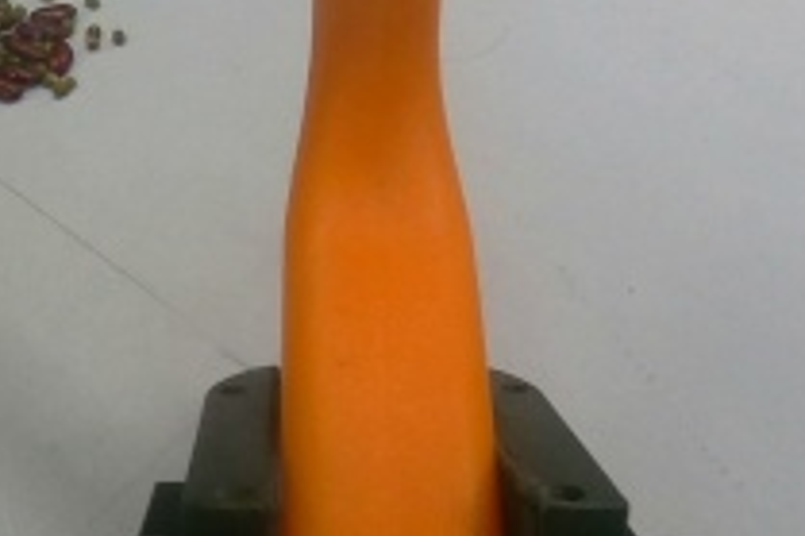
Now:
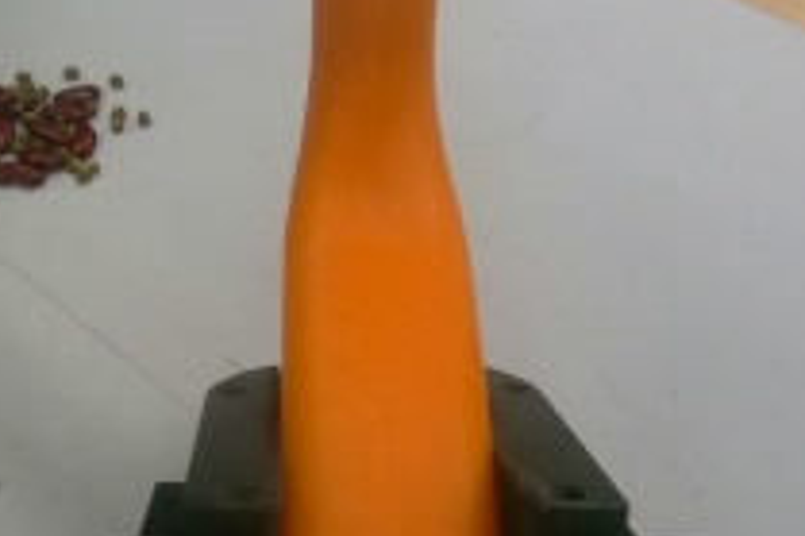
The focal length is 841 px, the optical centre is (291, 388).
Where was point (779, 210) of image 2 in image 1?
[738, 122]
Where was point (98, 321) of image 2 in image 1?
[76, 225]
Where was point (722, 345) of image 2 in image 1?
[677, 245]
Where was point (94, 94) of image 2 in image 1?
[69, 13]
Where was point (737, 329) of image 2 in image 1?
[693, 231]
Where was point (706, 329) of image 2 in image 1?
[663, 231]
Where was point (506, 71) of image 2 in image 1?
out of view
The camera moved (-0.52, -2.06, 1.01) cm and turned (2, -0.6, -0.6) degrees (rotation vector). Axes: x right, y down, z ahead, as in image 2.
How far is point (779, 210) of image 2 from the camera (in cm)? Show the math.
Same point in image 1: (738, 122)
Lens distortion: small
With the camera's turn undone = (738, 122) rotated by (-2, 0.6, 0.6) degrees = (747, 157)
Disparity in y = 157 - 210 = -53 px
Pixels from centre = 157 - 388 = -231 px
Depth = (focal length × move down - pixels from centre × move ahead) / disparity = (841 × (-2.06) - (-231) × 1.01) / (-53) = (-1732.46 - (-233.31)) / (-53) = -1499.15 / (-53) = 28.3 cm
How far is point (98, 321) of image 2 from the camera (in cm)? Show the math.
Same point in image 1: (76, 225)
Lens distortion: small
With the camera's turn undone = (76, 225) rotated by (-2, 0.6, 0.6) degrees = (88, 253)
Disparity in y = 253 - 321 = -68 px
Pixels from centre = 253 - 388 = -135 px
Depth = (focal length × move down - pixels from centre × move ahead) / disparity = (841 × (-2.06) - (-135) × 1.01) / (-68) = (-1732.46 - (-136.35)) / (-68) = -1596.11 / (-68) = 23.5 cm
